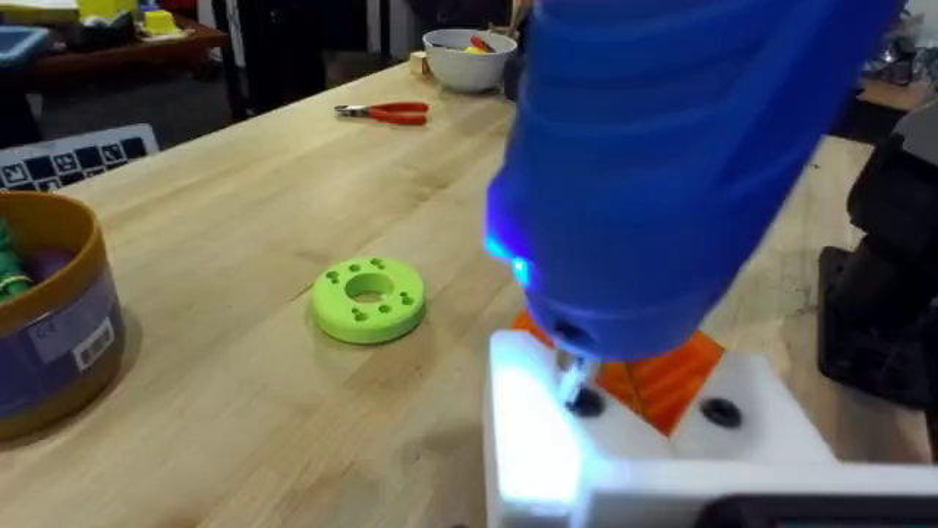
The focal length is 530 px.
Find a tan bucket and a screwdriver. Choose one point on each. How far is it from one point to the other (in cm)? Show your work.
Tan bucket: at (44, 324), depth ≈ 28.5 cm
Screwdriver: at (661, 162), depth ≈ 8.5 cm
Gap across the image ≈ 26.0 cm
Depth gap = 28.5 − 8.5 = 20.0 cm
Total distance = √(gap across the image² + depth gap²) = √(26.0² + 20.0²) = 32.8 cm
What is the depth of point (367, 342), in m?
0.394
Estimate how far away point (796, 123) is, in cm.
8.1
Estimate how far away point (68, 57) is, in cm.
122.1
